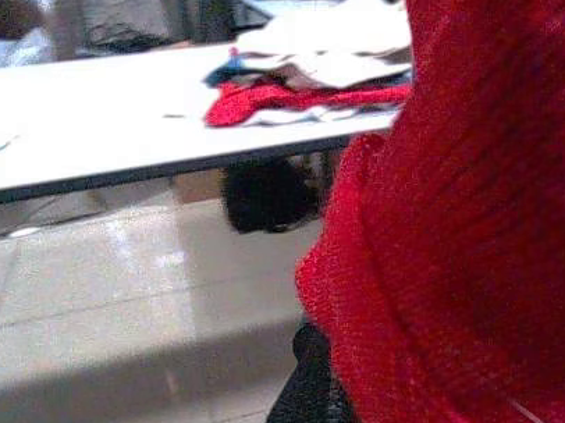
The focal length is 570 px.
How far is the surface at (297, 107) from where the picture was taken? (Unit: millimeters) The distance from the camera to the surface at (297, 107) is 822 mm.
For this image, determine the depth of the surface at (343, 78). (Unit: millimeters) Seen from the camera, the surface at (343, 78) lies at a depth of 837 mm.
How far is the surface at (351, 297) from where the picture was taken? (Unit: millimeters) The surface at (351, 297) lies at roughly 57 mm from the camera.
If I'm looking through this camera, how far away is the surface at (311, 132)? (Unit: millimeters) The surface at (311, 132) lies at roughly 777 mm from the camera.
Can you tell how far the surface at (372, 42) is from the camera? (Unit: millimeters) The surface at (372, 42) is at a depth of 882 mm.
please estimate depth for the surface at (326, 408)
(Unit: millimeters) The surface at (326, 408) lies at roughly 63 mm from the camera.
